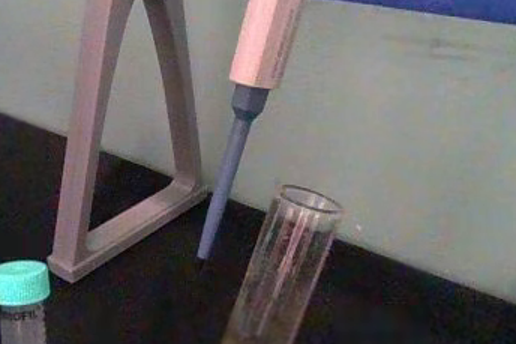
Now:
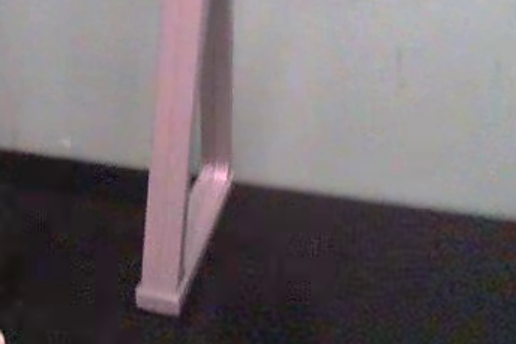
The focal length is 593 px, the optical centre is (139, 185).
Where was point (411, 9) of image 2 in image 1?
out of view
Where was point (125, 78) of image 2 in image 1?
[453, 175]
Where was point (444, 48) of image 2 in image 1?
out of view
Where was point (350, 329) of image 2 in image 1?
out of view
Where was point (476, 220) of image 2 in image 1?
out of view
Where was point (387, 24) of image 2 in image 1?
out of view
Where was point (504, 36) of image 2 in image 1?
out of view
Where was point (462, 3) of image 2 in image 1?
out of view
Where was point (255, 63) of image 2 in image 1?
out of view
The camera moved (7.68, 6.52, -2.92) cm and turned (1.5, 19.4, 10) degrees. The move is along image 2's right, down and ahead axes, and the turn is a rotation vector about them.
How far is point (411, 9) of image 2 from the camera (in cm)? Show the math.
In image 1: out of view, so can't triangulate
Estimated depth ~ 38.8 cm
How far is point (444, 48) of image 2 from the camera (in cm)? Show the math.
In image 1: out of view, so can't triangulate
Estimated depth ~ 39.2 cm
